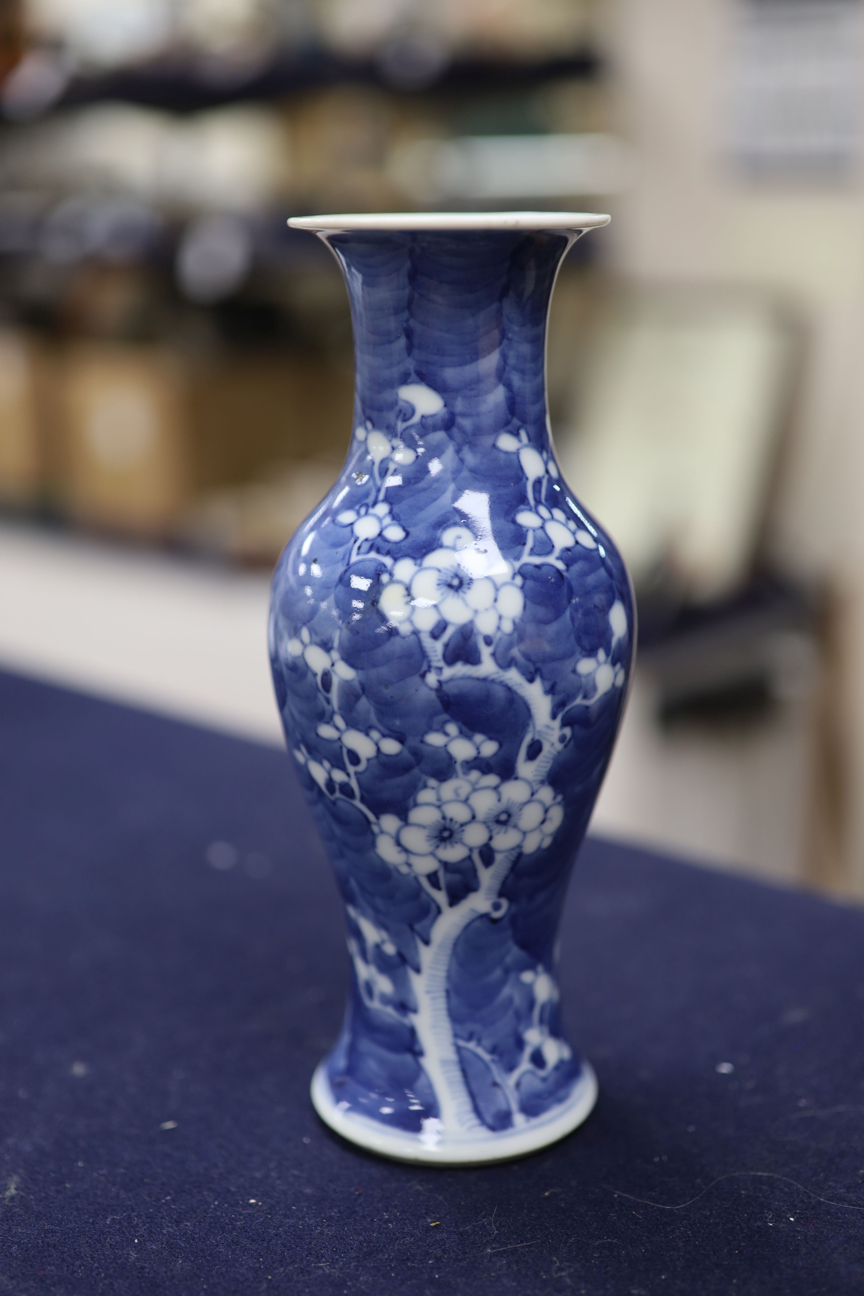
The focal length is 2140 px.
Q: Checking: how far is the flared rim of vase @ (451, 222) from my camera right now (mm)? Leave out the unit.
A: 539
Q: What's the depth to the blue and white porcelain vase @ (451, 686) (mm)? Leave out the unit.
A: 553
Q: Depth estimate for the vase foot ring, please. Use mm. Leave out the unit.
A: 598
